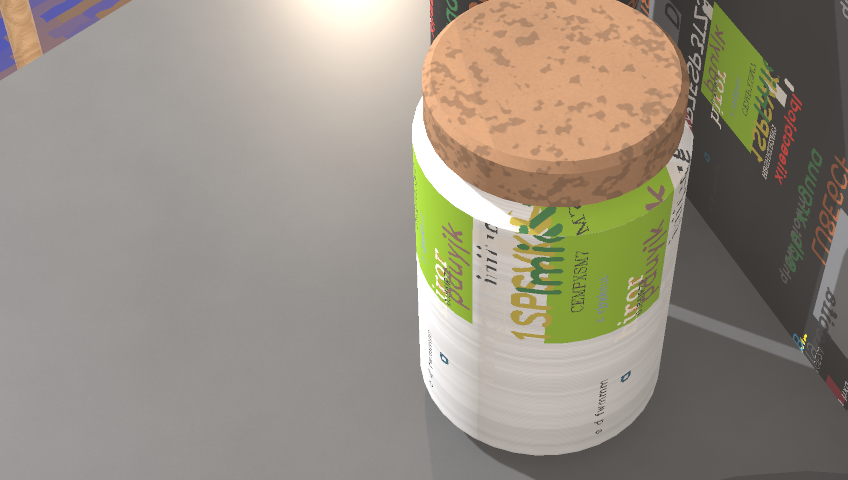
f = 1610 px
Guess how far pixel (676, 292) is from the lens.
The distance between the lens and pixel (676, 292) is 484 millimetres.
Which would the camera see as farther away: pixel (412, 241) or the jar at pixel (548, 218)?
Of the two, pixel (412, 241) and the jar at pixel (548, 218), the farther is pixel (412, 241).
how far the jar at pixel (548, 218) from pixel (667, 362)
As the crow flies, the jar at pixel (548, 218) to pixel (667, 362) is 112 millimetres.
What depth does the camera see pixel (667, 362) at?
In this image, the depth of pixel (667, 362) is roughly 467 millimetres.
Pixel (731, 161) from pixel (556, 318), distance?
Between pixel (731, 161) and pixel (556, 318), the distance is 104 millimetres.
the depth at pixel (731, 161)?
Relative to the camera, pixel (731, 161) sits at a depth of 470 millimetres.
